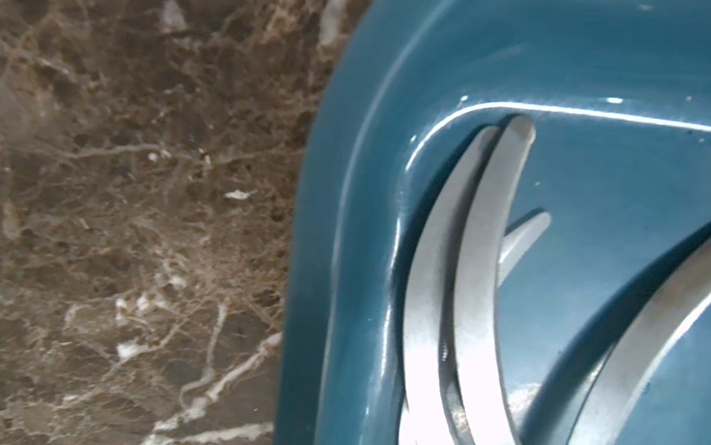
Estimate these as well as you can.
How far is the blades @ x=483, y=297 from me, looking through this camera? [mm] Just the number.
125
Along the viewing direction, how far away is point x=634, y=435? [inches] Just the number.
5.7
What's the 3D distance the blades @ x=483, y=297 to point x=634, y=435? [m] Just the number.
0.085
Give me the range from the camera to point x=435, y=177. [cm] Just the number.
12.9
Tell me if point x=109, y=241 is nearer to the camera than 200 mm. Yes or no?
Yes
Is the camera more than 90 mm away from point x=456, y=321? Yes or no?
Yes
